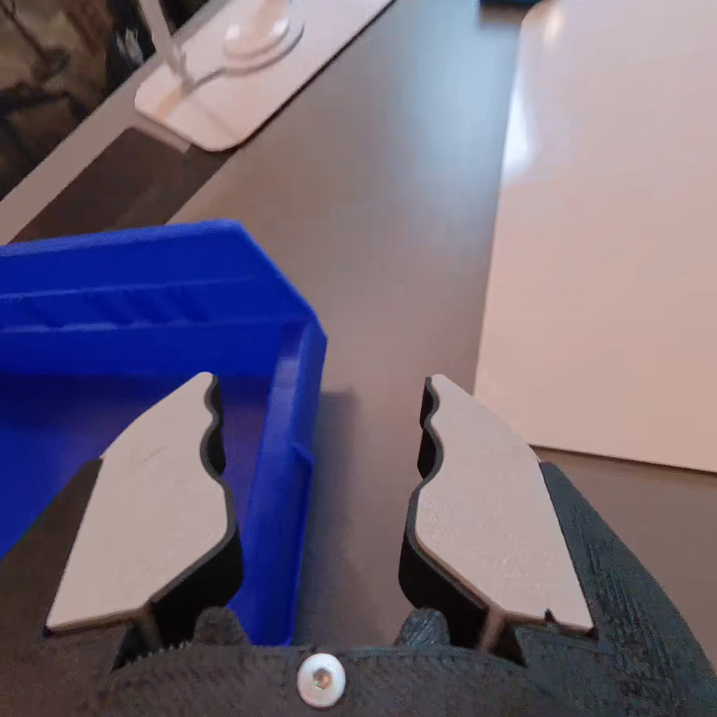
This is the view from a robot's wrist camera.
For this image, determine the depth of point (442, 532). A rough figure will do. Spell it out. seven centimetres
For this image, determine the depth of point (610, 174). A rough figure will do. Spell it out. twenty-five centimetres
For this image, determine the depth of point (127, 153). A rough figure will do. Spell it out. thirty-seven centimetres
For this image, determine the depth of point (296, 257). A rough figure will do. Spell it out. twenty-seven centimetres
